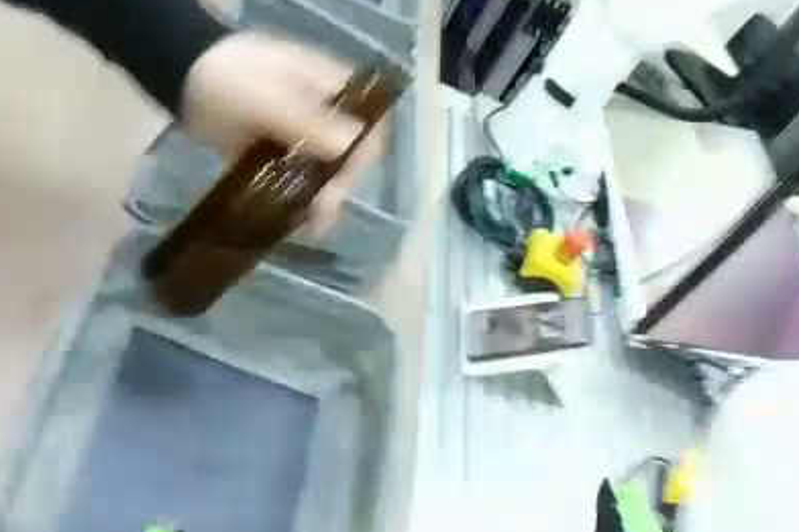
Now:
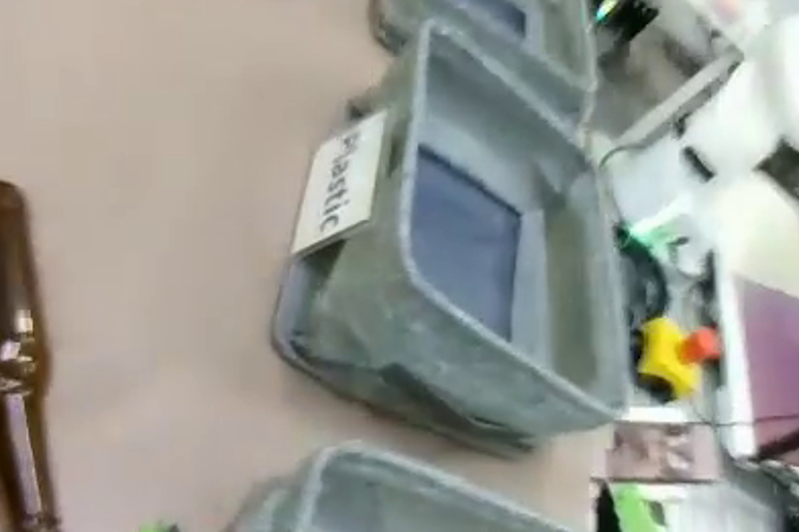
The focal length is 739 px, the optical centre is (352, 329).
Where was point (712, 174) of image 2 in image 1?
[573, 100]
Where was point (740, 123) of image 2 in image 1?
[591, 51]
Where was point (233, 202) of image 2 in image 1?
[101, 122]
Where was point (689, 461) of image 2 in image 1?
[561, 330]
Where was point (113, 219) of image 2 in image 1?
[9, 134]
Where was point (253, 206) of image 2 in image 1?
[117, 124]
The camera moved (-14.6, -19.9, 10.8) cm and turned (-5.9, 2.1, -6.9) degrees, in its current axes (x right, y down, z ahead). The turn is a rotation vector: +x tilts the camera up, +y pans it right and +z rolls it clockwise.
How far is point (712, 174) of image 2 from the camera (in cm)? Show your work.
In image 1: (573, 100)
Lens distortion: too large to triangulate
Depth by eye ≈ 89.3 cm
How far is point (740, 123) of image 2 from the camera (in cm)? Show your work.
In image 1: (591, 51)
Lens distortion: too large to triangulate
Depth by eye ≈ 83.7 cm
